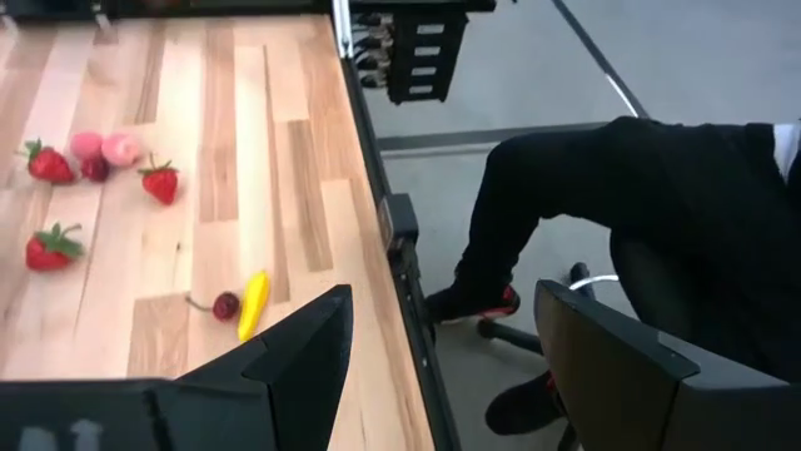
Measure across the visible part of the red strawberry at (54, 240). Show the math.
True size: about 3.9 cm
Edges: (54, 224), (54, 268)
Size in pixels = 268 - 224 = 44 px
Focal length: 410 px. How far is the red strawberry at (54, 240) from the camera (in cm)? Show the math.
Depth = focal length * true size / size in pixels = 410 * 3.9 / 44 = 36.3 cm
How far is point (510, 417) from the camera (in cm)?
97.3
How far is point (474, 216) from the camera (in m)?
0.94
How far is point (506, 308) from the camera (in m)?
1.14
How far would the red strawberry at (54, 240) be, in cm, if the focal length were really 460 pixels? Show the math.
Depth = focal length * true size / size in pixels = 460 * 3.9 / 44 = 40.8 cm
